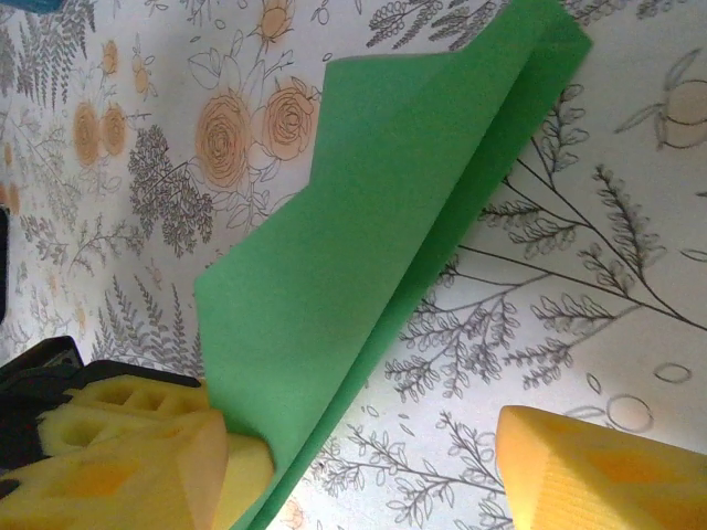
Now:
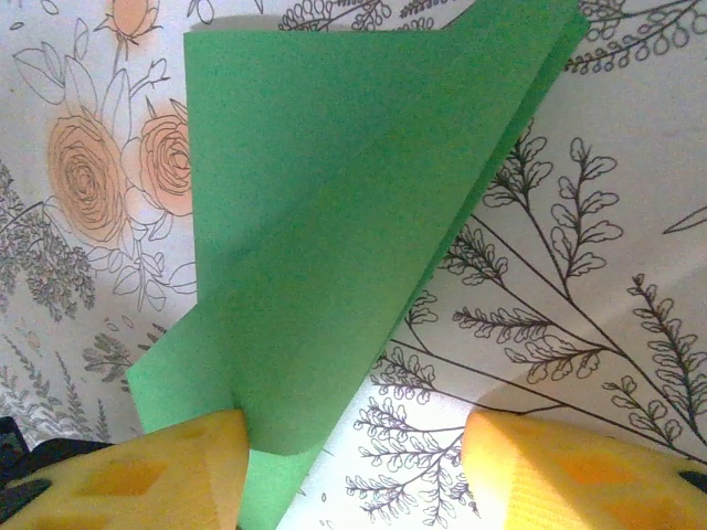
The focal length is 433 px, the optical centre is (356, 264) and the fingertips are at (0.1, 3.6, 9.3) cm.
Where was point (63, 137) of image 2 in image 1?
[211, 112]
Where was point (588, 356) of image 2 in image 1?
[567, 231]
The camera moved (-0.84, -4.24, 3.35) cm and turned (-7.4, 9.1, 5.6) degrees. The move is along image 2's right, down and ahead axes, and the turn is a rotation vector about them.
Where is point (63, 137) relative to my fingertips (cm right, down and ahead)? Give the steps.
Same point in image 1: (211, 112)
Lens distortion: small
With the camera's turn undone = (211, 112) rotated by (7.4, -9.1, -5.6) degrees = (99, 52)
Disparity in y = 52 - 137 = -85 px
Pixels from centre = 52 - 264 = -212 px
Depth = (focal length * move down - pixels from centre * move ahead) / disparity = (433 * (-4.24) - (-212) * 3.35) / (-85) = (-1835.92 - (-710.2)) / (-85) = -1125.72 / (-85) = 13.2 cm
Right of the camera = (x - centre x) * depth / focal length = (63 - 356) * 13.2 / 433 = -8.9 cm
Down from the camera = (y - centre y) * depth / focal length = (137 - 264) * 13.2 / 433 = -3.9 cm
Offset = (right, down, depth) - fingertips = (-8.9, -3.9, 13.2) - (0.1, 3.6, 9.3) = (-9.0, -7.5, 3.9) cm
Is that point where the fingertips would close? no
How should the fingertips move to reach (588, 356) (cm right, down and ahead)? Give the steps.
Same point in image 1: (567, 231)
Lens distortion: small
With the camera's turn undone = (567, 231) rotated by (7.4, -9.1, -5.6) degrees = (484, 161)
Disparity in y = 161 - 356 = -195 px
Pixels from centre = 161 - 264 = -103 px
Depth = (focal length * move down - pixels from centre * move ahead) / disparity = (433 * (-4.24) - (-103) * 3.35) / (-195) = (-1835.92 - (-345.05)) / (-195) = -1490.87 / (-195) = 7.6 cm
Right of the camera = (x - centre x) * depth / focal length = (588 - 356) * 7.6 / 433 = 4.1 cm
Down from the camera = (y - centre y) * depth / focal length = (356 - 264) * 7.6 / 433 = 1.6 cm
Offset = (right, down, depth) - fingertips = (4.1, 1.6, 7.6) - (0.1, 3.6, 9.3) = (4.0, -2.0, -1.7) cm
Is that point where the fingertips would close? no
